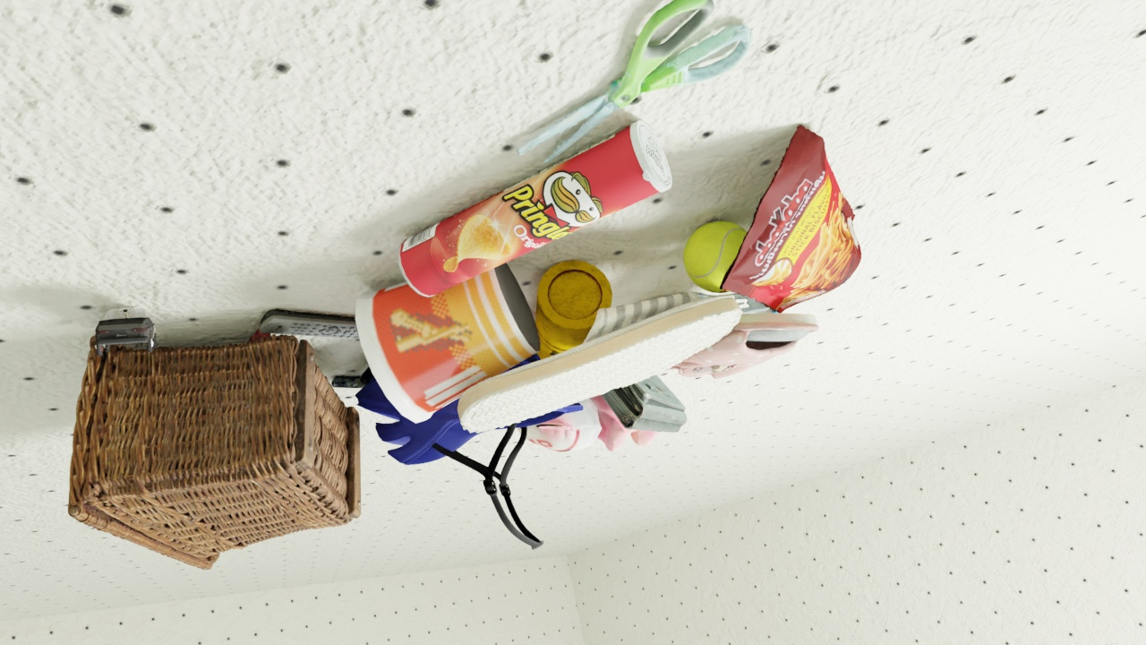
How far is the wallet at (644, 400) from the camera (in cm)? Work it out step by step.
Edge pixels: (607, 404), (682, 404)
Physical size across the view ≈ 9.9 cm
Size in pixels = 682 − 607 = 75 px
Focal length ≈ 820 px
Distance from the camera = focal length × physical size ÷ size in pixels = 820 × 9.9 ÷ 75 = 108.2 cm
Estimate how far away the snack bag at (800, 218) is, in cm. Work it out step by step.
Edge pixels: (819, 136), (747, 297)
Physical size across the view ≈ 15.3 cm
Size in pixels = √((819 − 747)² + (297 − 136)²) = 176 px
Distance from the camera = focal length × physical size ÷ size in pixels = 820 × 15.3 ÷ 176 = 71.3 cm
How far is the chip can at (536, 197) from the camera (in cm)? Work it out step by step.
Edge pixels: (404, 279), (662, 151)
Physical size across the view ≈ 21.5 cm
Size in pixels = √((662 − 404)² + (279 − 151)²) = 288 px
Distance from the camera = focal length × physical size ÷ size in pixels = 820 × 21.5 ÷ 288 = 61.2 cm
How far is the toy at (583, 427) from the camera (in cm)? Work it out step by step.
Edge pixels: (526, 436), (655, 433)
Physical size across the view ≈ 17.5 cm
Size in pixels = √((655 − 526)² + (436 − 433)²) = 129 px
Distance from the camera = focal length × physical size ÷ size in pixels = 820 × 17.5 ÷ 129 = 111.2 cm
